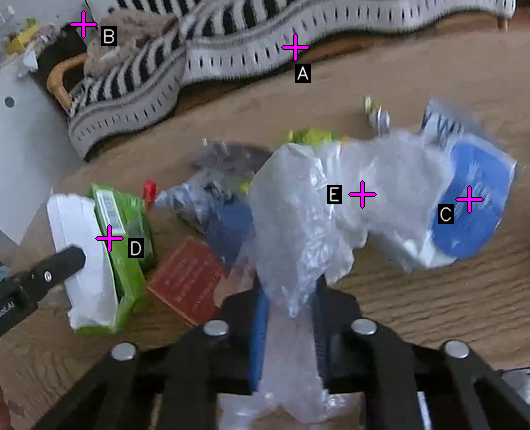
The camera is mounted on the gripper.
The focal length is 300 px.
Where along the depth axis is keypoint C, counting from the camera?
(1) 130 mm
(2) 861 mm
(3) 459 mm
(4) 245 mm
(1) 130 mm
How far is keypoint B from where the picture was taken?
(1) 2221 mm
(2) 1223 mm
(2) 1223 mm
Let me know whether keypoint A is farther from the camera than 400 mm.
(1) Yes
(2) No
(1) Yes
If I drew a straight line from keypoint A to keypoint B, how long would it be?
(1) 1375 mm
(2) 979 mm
(1) 1375 mm
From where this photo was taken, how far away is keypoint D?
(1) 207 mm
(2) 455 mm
(1) 207 mm
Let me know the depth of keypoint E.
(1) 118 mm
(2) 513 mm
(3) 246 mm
(1) 118 mm
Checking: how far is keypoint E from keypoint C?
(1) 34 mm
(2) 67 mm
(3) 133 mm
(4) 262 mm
(2) 67 mm
